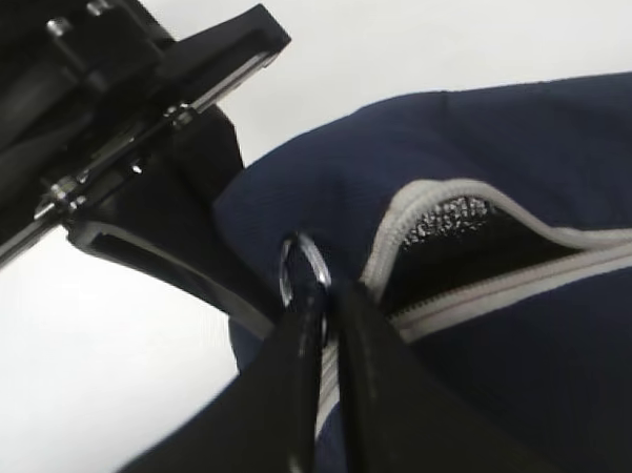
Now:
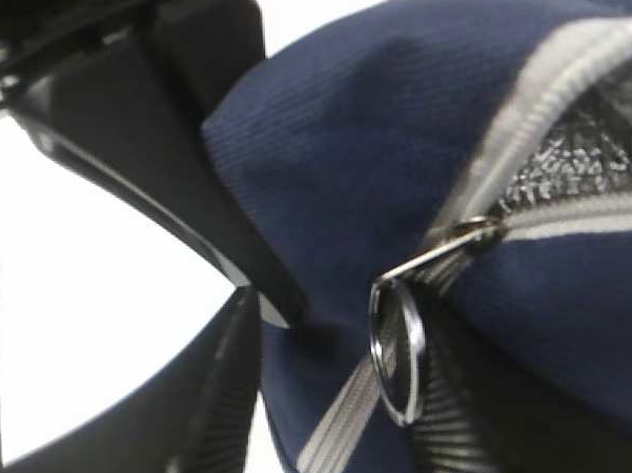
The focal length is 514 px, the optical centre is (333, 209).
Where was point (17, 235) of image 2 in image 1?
out of view
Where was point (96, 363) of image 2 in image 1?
[69, 398]
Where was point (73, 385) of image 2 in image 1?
[50, 420]
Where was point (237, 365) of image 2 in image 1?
on the gripper
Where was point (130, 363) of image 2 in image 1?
[101, 394]
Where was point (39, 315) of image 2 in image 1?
[10, 363]
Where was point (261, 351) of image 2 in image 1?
on the gripper
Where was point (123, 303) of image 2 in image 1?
[88, 343]
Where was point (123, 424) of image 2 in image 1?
on the gripper
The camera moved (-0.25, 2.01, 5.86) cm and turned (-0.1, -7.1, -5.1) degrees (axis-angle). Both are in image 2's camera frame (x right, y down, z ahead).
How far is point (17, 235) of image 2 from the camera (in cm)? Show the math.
In image 1: out of view, so can't triangulate
Depth ≈ 34.1 cm
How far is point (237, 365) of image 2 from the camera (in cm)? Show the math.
In image 1: it moves with the camera, so can't triangulate
Depth ≈ 8.6 cm
